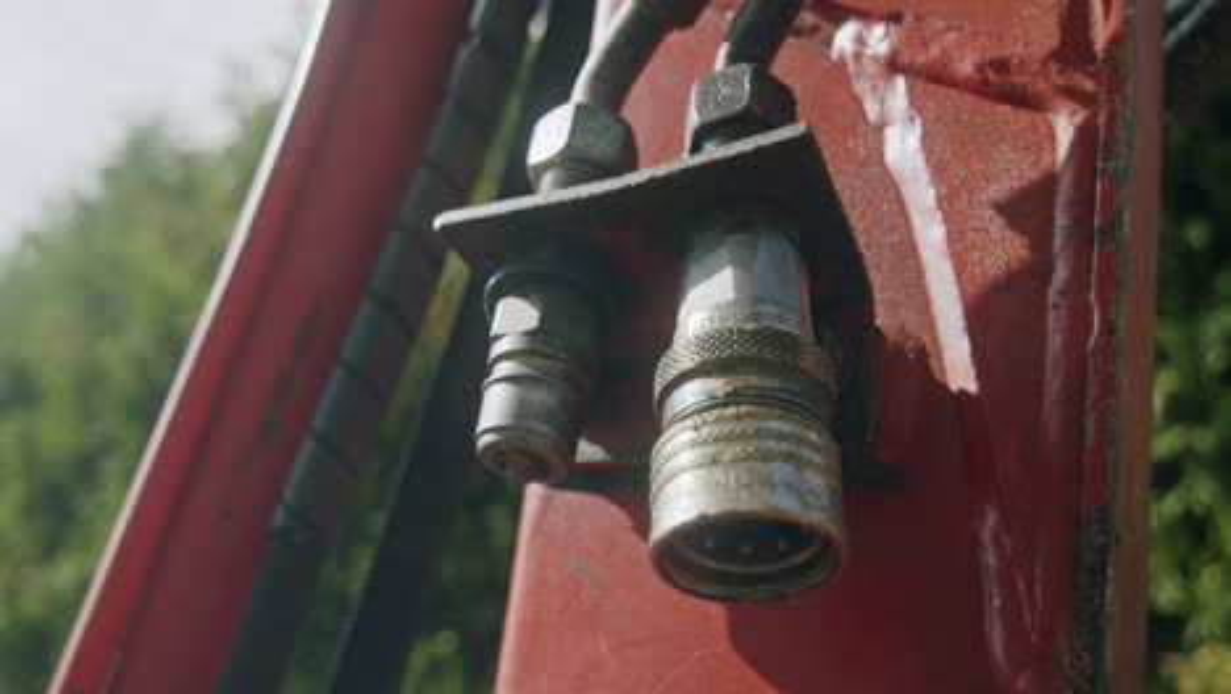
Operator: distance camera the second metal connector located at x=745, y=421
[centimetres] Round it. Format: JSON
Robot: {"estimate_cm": 30}
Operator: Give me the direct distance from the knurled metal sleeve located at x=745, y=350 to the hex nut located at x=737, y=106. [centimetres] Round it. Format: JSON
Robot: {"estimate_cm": 7}
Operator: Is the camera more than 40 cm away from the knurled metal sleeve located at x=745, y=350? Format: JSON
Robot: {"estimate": false}
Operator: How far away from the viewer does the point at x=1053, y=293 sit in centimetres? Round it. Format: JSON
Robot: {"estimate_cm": 35}
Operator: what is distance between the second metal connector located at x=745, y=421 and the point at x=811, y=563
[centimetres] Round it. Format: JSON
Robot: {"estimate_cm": 3}
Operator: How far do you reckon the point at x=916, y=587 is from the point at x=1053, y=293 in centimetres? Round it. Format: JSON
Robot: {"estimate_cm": 7}
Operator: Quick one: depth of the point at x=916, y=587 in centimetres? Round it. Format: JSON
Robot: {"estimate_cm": 34}
